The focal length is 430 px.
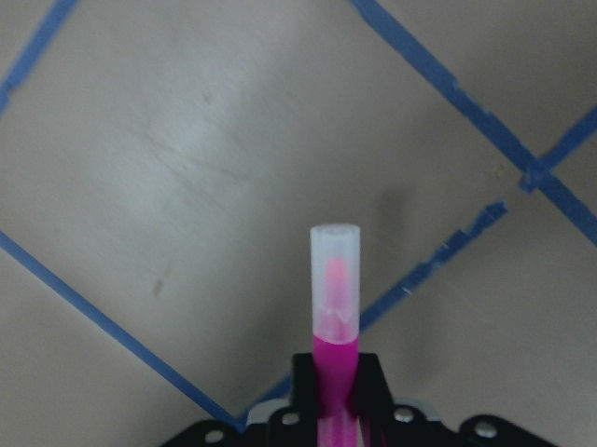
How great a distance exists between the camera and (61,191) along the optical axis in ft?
0.842

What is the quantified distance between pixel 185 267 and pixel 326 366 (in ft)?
0.478

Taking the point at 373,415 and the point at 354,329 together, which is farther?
the point at 354,329

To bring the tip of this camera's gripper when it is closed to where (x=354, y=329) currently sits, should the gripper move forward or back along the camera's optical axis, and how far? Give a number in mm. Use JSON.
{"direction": "back", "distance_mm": 20}

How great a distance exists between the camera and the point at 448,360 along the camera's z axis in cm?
25.8

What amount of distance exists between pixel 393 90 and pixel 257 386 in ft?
0.647

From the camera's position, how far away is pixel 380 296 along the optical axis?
0.251m

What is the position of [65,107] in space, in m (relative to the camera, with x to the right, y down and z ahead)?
(-0.132, -0.066, 0.241)

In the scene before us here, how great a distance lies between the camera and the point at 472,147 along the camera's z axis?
0.221m

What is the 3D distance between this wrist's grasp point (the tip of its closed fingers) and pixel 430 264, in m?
0.107

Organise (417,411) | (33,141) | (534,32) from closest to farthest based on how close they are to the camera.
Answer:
(417,411), (534,32), (33,141)

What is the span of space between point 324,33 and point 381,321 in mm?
162

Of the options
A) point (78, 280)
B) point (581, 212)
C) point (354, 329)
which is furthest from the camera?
point (78, 280)

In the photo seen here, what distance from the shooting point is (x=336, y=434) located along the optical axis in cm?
13.9

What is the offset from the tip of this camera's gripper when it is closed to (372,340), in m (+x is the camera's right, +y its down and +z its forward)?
(0.031, 0.012, 0.100)

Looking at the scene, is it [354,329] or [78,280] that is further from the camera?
[78,280]

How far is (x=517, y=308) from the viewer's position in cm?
24.3

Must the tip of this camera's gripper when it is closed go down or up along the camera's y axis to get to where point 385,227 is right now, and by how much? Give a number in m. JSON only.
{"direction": "up", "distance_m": 0.056}

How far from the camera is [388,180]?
23.1 cm

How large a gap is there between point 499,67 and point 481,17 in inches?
0.98

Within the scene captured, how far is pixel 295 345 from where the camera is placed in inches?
10.53

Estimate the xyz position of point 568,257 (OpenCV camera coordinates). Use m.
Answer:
(0.143, 0.017, 0.231)

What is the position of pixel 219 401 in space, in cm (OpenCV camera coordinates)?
(-5.4, 11.7, 28.7)

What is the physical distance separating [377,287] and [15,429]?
0.941ft

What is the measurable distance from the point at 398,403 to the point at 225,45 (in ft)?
0.614

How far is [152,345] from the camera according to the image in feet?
0.921

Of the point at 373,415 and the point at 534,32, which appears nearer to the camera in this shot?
the point at 373,415
